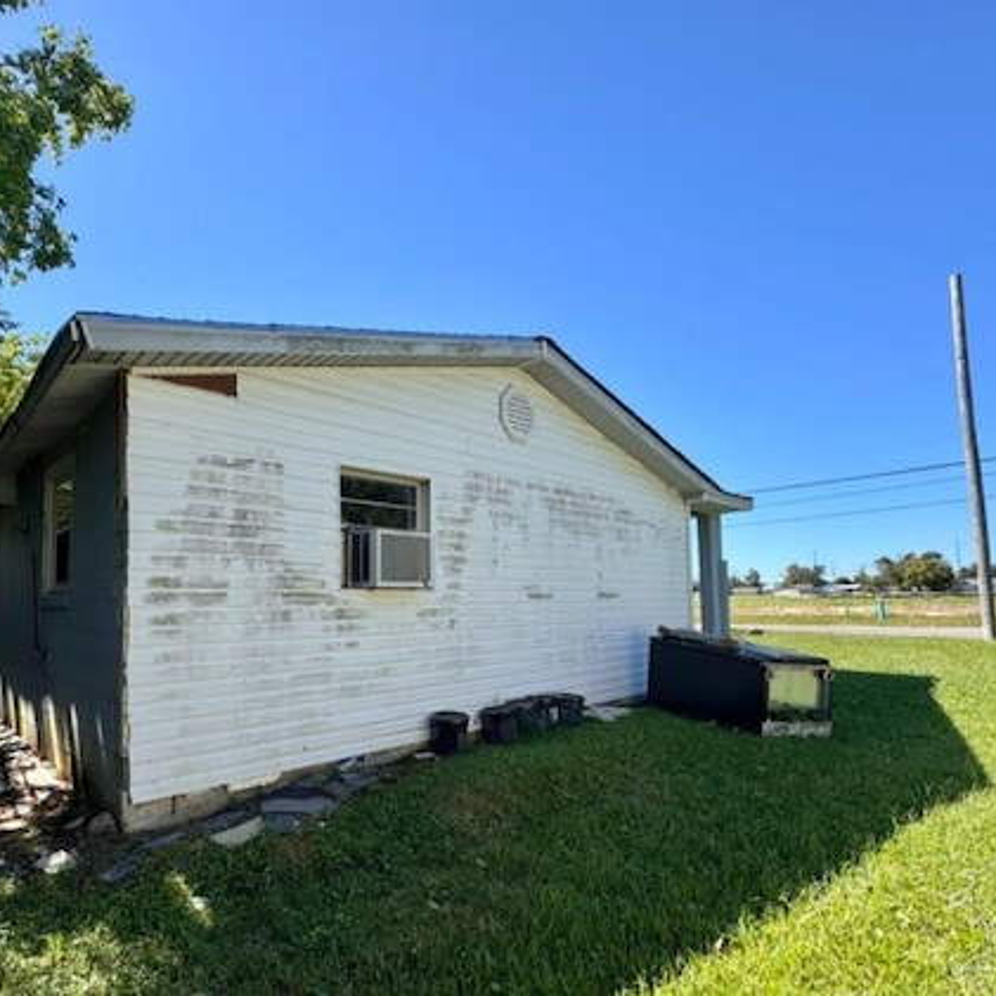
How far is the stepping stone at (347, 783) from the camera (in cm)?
529.7
